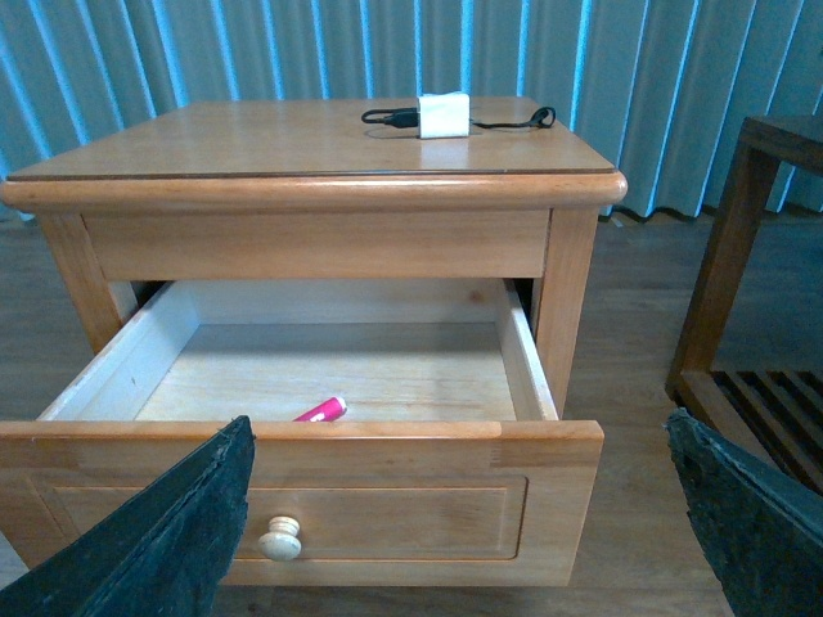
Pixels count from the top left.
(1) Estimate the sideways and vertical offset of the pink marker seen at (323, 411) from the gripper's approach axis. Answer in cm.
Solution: 8.2 centimeters to the left, then 21.0 centimeters down.
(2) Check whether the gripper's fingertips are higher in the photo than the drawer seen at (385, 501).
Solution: Yes.
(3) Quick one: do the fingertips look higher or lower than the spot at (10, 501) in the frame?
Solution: Higher.
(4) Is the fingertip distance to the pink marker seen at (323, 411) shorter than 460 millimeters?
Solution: Yes.
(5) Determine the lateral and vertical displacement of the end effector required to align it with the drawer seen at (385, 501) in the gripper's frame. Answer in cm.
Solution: 2.4 centimeters to the left, then 17.4 centimeters down.
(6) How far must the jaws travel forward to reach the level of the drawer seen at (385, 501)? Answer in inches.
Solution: 5.0 inches.
